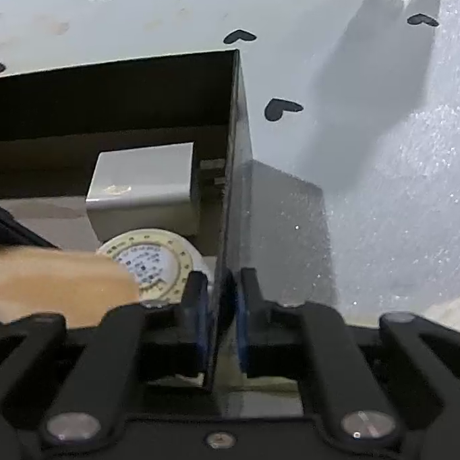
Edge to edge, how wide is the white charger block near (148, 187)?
5.4 centimeters
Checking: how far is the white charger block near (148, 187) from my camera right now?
23.3 centimeters
